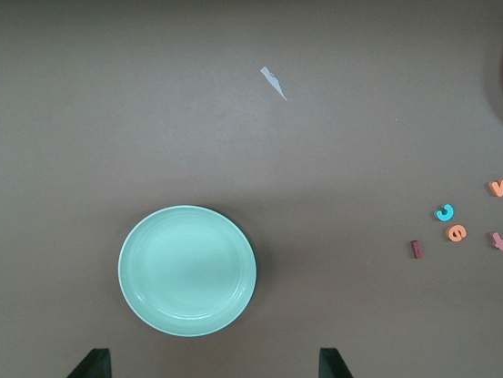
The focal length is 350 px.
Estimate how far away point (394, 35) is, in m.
0.476
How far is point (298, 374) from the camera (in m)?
0.567
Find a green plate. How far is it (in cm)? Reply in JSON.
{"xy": [186, 261], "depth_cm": 52.2}
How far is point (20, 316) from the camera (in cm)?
53.7
